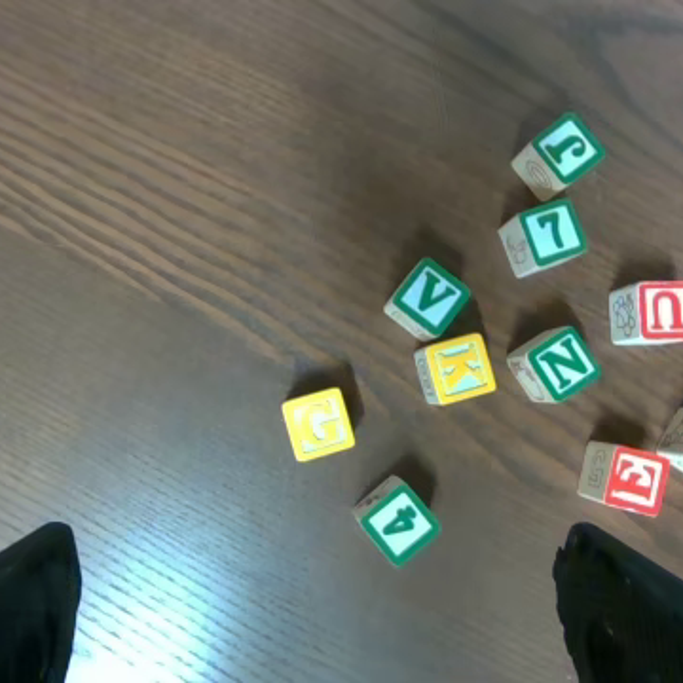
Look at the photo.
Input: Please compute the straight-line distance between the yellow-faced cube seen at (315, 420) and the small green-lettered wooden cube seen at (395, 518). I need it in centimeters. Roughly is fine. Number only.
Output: 6
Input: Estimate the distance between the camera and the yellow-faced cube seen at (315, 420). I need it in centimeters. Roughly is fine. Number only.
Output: 30
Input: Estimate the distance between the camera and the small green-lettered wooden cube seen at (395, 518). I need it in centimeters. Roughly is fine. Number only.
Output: 30
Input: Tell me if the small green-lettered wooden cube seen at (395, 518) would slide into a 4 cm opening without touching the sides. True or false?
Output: True
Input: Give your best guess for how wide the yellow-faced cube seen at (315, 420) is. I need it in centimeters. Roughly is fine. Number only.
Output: 3
